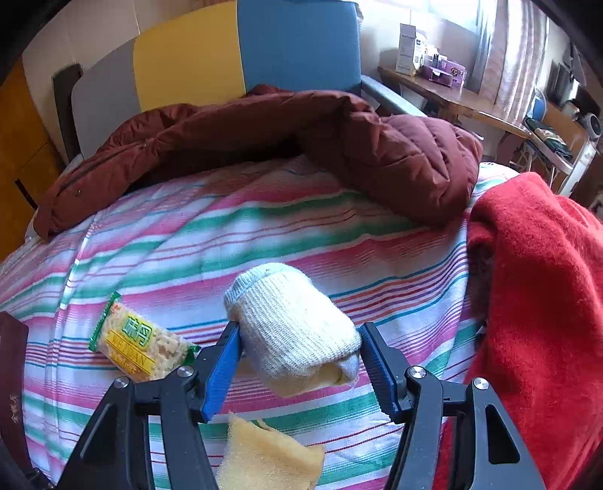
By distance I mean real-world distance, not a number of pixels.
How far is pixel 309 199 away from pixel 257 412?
0.191 metres

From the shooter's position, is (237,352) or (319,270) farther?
(319,270)

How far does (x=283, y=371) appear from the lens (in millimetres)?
95

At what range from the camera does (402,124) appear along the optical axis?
0.207 metres

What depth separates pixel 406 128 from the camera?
0.651 feet

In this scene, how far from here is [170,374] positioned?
0.069 metres

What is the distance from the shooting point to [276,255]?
0.192 metres

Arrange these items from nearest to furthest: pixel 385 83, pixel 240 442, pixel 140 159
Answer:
1. pixel 240 442
2. pixel 140 159
3. pixel 385 83

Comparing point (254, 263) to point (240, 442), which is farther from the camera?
point (254, 263)

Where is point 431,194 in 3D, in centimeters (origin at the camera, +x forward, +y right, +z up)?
(15.2, 10.0, 5.4)

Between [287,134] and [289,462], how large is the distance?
262 mm

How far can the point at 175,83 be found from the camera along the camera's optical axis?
0.482 metres

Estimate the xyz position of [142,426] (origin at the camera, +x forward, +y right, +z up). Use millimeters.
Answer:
(53, -57, -58)

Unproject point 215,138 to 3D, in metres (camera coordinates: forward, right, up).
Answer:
(0.218, -0.095, 0.139)

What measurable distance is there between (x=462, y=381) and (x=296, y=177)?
24.7 cm

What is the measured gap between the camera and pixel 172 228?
211 mm

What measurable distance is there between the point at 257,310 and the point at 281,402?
2.78 inches

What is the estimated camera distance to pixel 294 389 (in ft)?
0.328

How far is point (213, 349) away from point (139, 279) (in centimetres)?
14.8

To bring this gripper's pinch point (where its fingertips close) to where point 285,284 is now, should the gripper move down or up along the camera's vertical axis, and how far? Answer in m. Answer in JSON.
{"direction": "up", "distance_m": 0.026}

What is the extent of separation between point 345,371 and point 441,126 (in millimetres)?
279

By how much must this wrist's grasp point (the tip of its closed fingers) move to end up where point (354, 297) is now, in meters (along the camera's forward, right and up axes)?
(0.040, 0.039, 0.011)

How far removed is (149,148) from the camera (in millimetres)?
225

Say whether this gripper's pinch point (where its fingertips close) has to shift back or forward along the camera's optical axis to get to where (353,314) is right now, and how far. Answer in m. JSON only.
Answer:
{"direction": "forward", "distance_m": 0.034}

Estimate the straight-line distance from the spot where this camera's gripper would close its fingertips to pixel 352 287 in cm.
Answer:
6.2

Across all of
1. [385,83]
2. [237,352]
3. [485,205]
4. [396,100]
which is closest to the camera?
[237,352]

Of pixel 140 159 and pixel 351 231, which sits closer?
pixel 351 231
